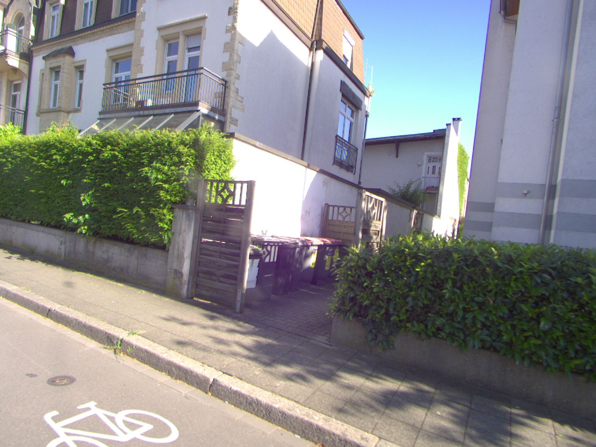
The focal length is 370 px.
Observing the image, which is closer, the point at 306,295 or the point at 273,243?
the point at 273,243

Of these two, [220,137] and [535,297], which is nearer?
[535,297]

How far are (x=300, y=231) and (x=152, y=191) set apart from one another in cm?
371

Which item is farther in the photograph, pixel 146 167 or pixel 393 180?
pixel 393 180

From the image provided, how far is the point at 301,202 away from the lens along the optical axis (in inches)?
341

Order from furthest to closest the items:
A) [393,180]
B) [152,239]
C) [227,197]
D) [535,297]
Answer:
[393,180], [152,239], [227,197], [535,297]

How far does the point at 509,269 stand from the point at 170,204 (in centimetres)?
464

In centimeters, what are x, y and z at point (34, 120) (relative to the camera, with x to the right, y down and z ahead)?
(-1337, -502, 1820)

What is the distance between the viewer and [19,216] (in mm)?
8280

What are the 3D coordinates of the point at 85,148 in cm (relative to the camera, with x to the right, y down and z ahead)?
(-405, -136, 685)

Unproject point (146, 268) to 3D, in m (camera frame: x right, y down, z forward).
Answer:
(-2.56, 0.72, 6.09)

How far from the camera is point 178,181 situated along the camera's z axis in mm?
5735

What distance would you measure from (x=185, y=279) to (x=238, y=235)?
3.77 ft

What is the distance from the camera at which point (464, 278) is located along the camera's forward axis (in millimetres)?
3704

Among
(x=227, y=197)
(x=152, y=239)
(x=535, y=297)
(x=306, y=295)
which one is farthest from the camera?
(x=306, y=295)

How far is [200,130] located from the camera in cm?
621

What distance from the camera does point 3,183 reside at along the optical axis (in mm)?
8496

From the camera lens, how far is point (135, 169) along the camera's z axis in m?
6.15

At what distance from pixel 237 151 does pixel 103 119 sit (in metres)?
8.83

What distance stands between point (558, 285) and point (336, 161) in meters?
14.5

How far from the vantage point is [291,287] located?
7261 mm

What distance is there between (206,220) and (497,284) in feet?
12.9

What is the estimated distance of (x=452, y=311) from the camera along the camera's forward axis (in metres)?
3.74
